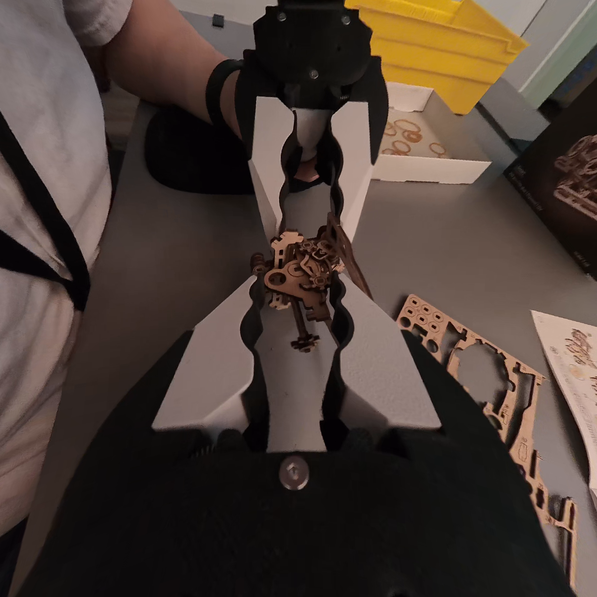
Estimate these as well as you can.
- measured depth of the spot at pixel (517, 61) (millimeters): 2361
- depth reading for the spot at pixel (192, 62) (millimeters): 250
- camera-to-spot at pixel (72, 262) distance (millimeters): 162
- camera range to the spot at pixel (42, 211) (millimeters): 138
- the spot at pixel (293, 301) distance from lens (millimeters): 145
